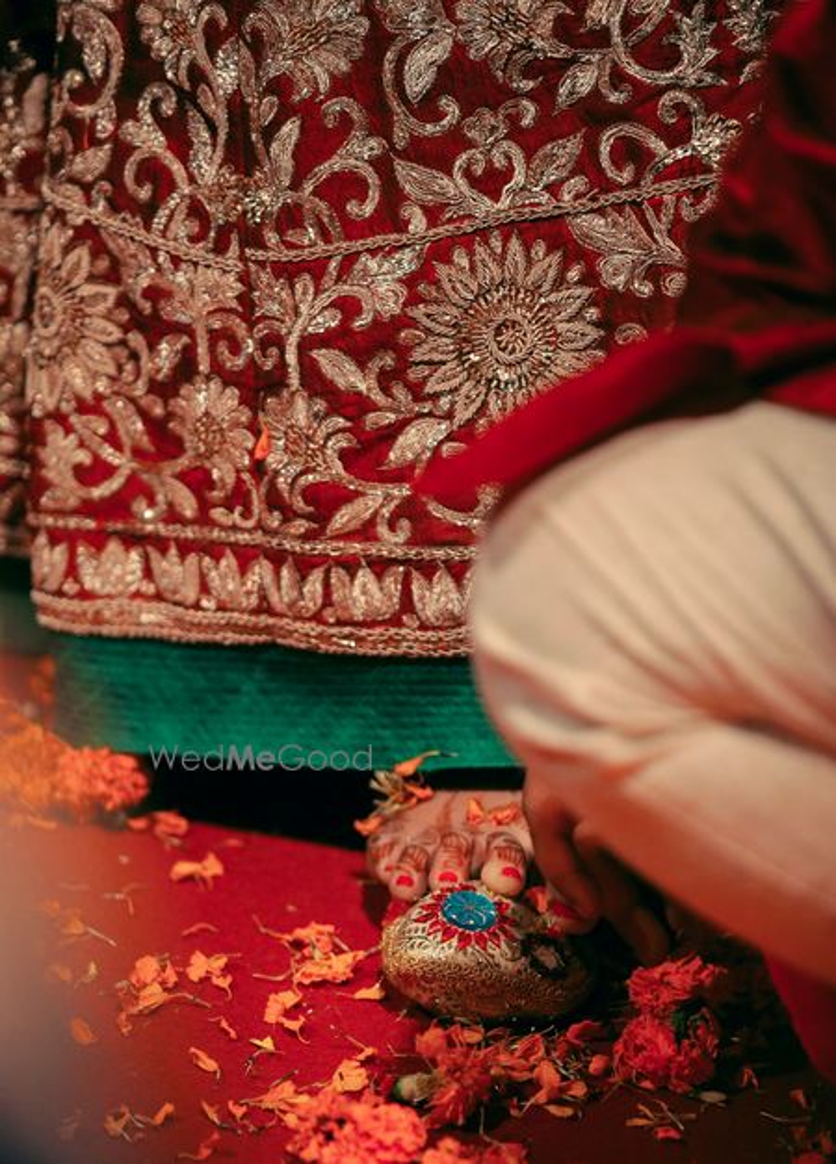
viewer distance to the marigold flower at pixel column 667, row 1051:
1.038 m
